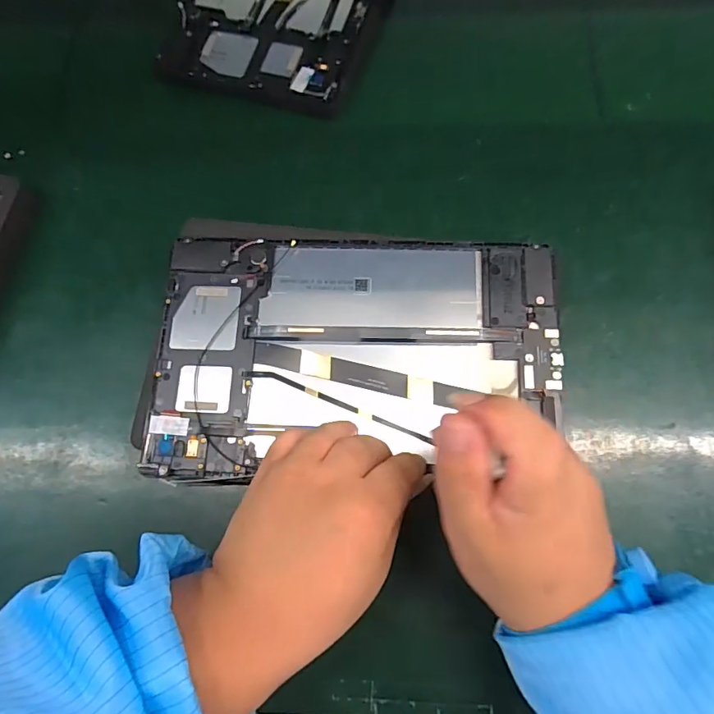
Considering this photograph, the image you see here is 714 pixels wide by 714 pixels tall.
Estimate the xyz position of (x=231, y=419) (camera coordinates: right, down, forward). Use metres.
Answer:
(-0.074, 0.037, 0.279)

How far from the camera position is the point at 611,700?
0.171 m

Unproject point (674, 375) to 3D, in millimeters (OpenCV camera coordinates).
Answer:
(198, 12, 295)

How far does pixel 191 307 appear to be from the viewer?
295mm

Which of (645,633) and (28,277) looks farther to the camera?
(28,277)

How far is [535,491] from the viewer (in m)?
0.173

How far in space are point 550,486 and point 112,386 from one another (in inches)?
11.02

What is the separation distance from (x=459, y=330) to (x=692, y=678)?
18.1cm

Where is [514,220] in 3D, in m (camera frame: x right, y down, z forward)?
(0.110, -0.095, 0.330)

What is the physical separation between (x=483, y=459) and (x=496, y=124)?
277mm

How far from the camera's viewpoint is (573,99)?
1.177 ft

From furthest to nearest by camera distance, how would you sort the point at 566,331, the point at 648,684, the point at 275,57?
the point at 275,57, the point at 566,331, the point at 648,684

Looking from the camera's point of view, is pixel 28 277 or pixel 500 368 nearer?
pixel 500 368

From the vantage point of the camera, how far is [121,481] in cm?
29.5

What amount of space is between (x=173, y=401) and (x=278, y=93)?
24.3 cm

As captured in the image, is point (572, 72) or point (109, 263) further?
point (572, 72)

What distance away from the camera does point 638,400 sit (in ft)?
0.952

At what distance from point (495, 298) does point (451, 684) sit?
0.219 meters

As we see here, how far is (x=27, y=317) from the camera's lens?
0.328 meters

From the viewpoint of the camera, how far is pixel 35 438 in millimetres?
304

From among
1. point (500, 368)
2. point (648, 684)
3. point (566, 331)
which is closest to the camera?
point (648, 684)

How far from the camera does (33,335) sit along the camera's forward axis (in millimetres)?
327

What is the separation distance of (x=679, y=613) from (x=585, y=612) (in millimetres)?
34
